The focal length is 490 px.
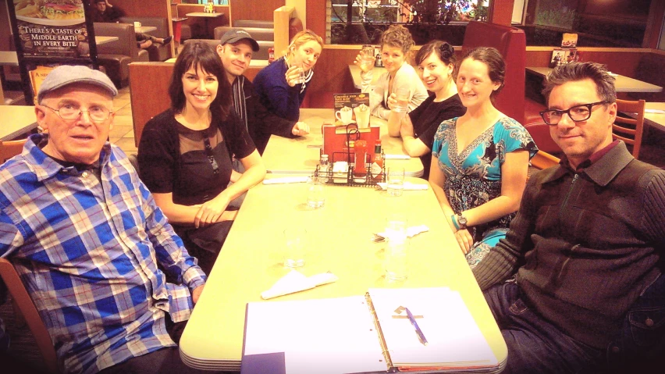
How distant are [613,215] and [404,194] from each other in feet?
2.71

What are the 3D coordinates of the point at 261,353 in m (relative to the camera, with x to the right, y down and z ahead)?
(-0.16, 0.37, 1.10)

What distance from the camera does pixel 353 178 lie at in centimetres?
218

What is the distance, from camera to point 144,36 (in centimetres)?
844

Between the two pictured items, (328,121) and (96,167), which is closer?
(96,167)

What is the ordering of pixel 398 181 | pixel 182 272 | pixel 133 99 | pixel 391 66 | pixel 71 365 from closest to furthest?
pixel 71 365
pixel 182 272
pixel 398 181
pixel 391 66
pixel 133 99

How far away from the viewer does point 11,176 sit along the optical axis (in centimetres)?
128

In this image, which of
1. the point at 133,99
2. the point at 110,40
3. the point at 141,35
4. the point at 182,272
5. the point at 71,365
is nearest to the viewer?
the point at 71,365

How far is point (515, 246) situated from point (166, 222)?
1.24 metres

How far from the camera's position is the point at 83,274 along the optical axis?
1.37 meters

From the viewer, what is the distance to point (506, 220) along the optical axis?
2127mm

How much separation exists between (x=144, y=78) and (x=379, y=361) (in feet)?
14.5

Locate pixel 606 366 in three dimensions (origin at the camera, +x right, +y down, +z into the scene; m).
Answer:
(0.76, 0.50, 1.38)

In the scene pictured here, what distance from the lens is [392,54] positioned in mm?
3098

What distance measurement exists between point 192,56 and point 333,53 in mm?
3365

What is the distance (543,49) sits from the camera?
5.38 meters

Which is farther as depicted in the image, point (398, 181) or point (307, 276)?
point (398, 181)

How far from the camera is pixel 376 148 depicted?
2166 mm

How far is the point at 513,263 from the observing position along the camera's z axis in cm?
176

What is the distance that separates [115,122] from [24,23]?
6.49ft

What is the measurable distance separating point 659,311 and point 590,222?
29cm

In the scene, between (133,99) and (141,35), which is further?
(141,35)

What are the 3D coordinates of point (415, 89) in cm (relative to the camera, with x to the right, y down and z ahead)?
(52, -61, 310)
